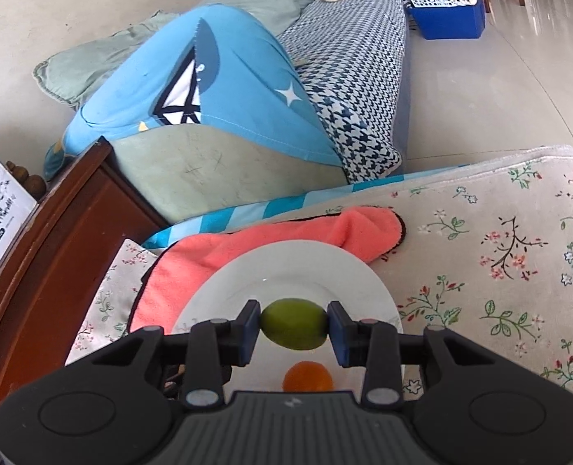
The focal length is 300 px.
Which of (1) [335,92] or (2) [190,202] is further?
(2) [190,202]

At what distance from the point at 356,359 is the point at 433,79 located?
4.064ft

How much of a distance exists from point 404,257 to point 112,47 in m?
0.870

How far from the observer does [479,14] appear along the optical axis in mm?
989

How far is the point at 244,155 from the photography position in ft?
1.100

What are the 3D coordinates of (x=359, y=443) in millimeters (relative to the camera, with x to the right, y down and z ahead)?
(13, 37, 43)

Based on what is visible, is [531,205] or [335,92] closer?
[531,205]

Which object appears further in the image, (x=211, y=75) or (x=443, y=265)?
(x=211, y=75)

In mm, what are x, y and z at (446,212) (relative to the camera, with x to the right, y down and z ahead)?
(132, -17, 230)

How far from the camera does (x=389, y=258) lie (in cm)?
23.0

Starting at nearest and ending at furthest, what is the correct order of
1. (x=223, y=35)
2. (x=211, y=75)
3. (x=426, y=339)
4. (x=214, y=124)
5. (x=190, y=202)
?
(x=426, y=339) → (x=223, y=35) → (x=211, y=75) → (x=214, y=124) → (x=190, y=202)

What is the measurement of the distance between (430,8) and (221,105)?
1.476 m

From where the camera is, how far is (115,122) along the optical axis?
0.347m

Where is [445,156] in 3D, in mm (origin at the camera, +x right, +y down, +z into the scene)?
(421, -203, 718)

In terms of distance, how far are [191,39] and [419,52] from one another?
4.585 ft

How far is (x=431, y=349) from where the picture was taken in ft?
0.237

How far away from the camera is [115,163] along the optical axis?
0.427m

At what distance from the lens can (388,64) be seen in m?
0.662

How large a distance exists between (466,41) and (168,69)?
1504mm

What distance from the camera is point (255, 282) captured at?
0.851 ft

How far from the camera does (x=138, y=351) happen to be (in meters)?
0.071

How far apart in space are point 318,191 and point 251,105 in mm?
121

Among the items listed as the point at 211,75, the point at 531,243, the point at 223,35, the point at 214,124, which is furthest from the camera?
the point at 214,124
